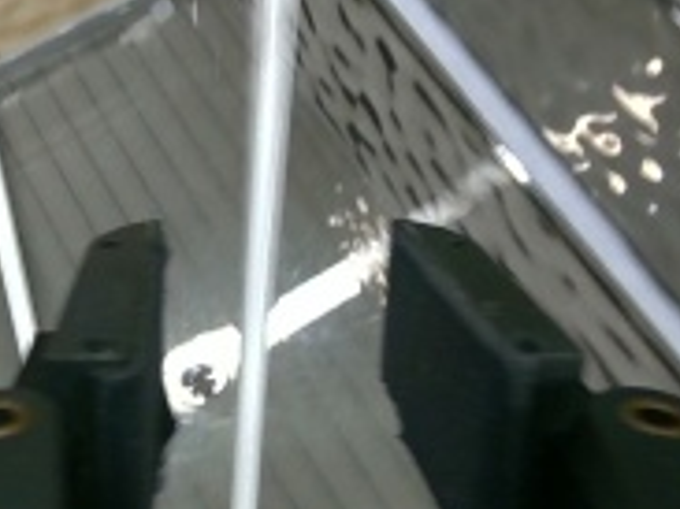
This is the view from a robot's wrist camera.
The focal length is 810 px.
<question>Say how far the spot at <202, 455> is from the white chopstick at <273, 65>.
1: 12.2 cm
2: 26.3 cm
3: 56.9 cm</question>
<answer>1</answer>
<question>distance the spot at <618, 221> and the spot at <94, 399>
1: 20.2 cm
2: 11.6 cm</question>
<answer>1</answer>
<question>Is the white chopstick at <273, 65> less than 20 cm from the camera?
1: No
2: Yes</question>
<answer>1</answer>
